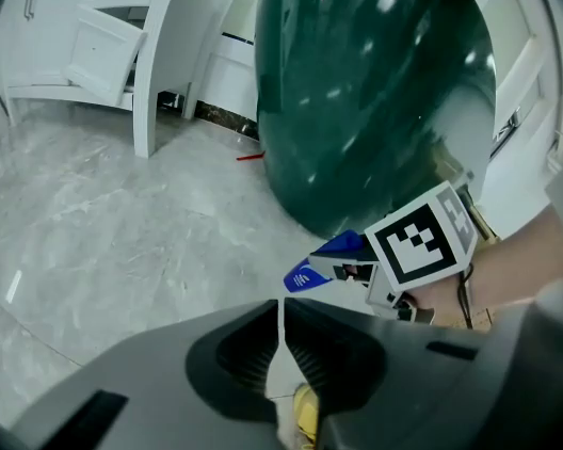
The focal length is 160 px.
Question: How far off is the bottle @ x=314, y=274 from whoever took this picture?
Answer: About 24.9 cm.

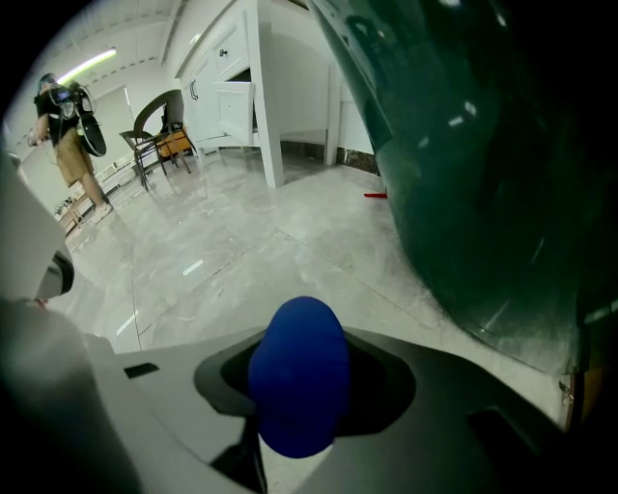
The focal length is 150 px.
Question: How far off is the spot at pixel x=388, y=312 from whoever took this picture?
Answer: About 21.6 cm.

